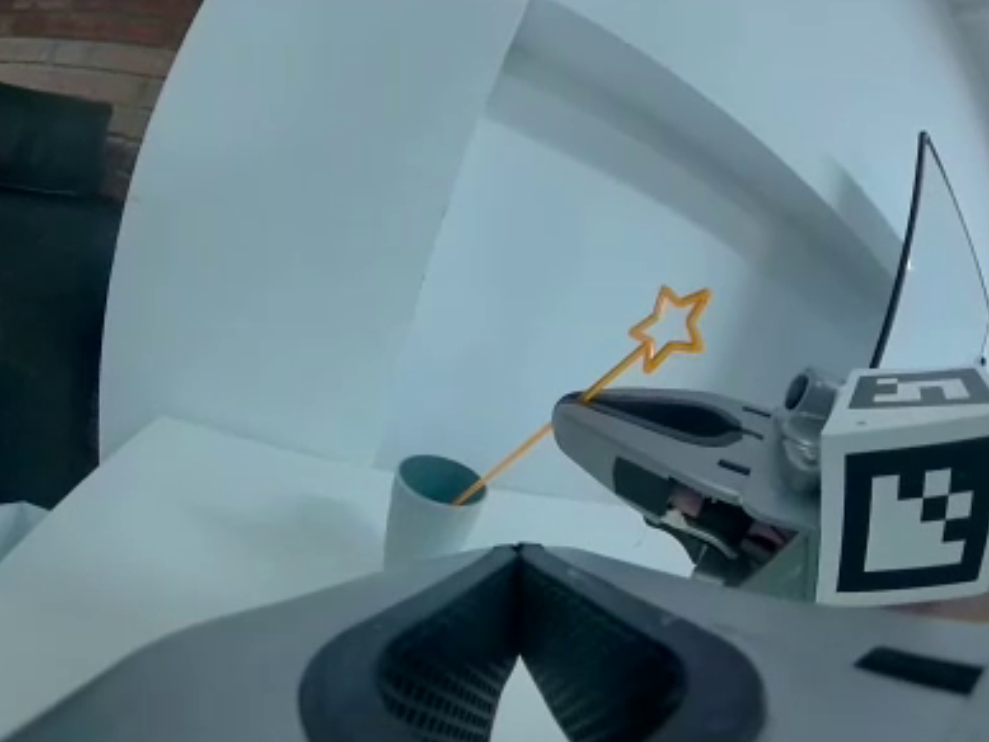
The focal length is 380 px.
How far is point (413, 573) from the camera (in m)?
0.086
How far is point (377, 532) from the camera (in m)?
0.379
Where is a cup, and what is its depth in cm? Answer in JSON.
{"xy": [428, 524], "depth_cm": 27.8}
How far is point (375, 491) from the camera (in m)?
0.449
